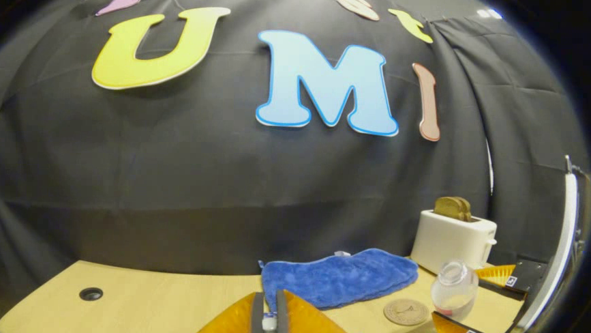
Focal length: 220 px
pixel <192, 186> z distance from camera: 40 cm
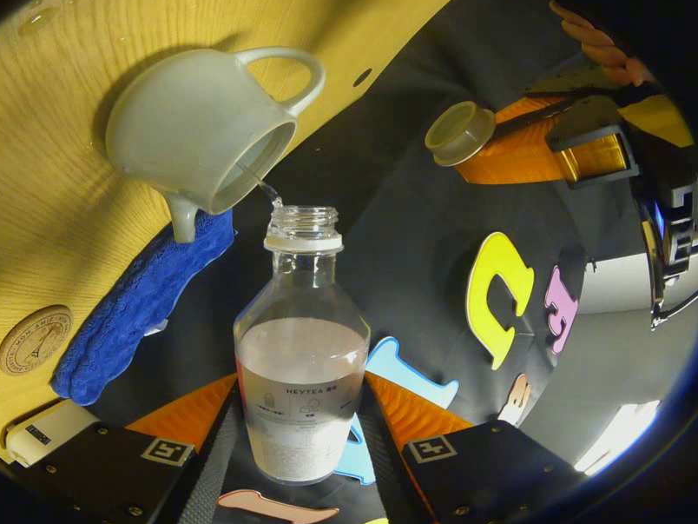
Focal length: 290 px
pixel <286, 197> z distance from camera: 45 cm
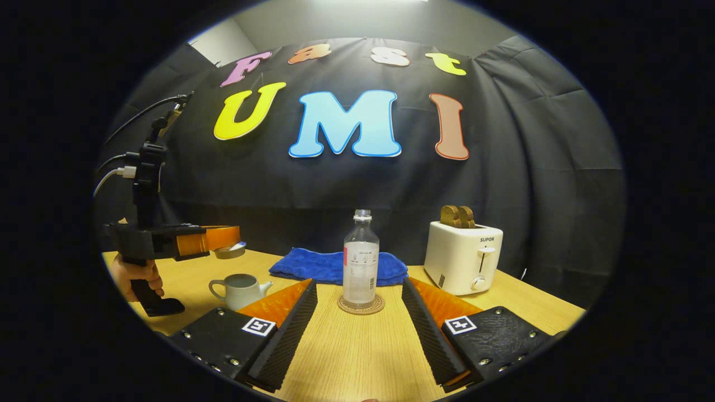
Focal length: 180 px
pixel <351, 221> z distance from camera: 52 cm
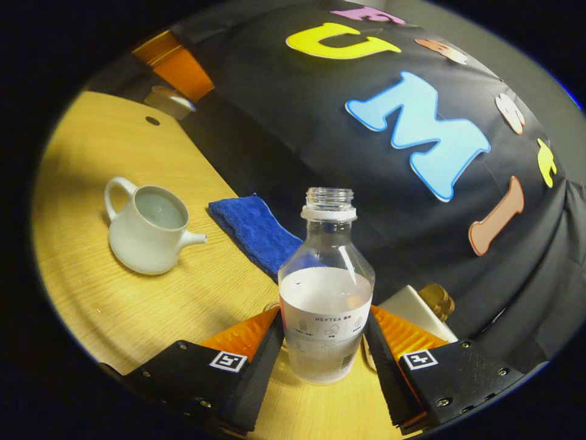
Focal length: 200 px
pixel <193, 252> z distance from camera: 25 cm
